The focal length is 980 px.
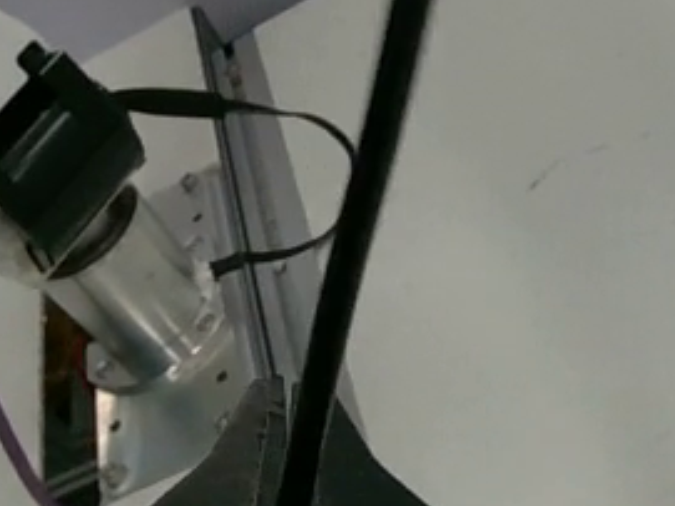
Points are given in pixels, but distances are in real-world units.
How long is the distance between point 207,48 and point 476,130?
25.1 cm

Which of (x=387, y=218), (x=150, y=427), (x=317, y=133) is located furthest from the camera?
(x=317, y=133)

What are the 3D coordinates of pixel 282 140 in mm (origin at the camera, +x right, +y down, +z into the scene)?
(-33, -67, 582)

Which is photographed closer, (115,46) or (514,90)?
(514,90)

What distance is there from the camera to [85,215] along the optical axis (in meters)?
0.410

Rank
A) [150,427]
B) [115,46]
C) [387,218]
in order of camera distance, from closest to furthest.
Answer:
[150,427] < [387,218] < [115,46]

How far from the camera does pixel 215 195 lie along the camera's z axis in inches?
21.87

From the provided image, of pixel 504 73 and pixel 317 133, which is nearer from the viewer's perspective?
pixel 504 73

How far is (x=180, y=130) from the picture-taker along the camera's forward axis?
614mm

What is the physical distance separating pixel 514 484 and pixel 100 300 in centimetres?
20.6

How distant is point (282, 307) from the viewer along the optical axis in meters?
0.491

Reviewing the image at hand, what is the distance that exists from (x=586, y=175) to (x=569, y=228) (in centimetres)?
3.2

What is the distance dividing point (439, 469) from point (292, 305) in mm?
128

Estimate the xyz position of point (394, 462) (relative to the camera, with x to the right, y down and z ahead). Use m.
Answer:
(0.023, 0.086, 0.407)

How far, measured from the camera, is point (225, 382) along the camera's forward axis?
462 mm

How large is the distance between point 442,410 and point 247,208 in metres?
0.192

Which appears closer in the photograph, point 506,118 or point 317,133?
point 506,118

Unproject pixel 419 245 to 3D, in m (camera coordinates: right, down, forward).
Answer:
(0.039, -0.004, 0.480)

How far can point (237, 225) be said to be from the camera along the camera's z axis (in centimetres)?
54.0

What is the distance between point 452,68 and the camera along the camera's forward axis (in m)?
0.558

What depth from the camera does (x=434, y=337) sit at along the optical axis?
0.440m

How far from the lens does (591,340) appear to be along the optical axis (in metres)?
0.405

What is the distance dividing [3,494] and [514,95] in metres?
0.333
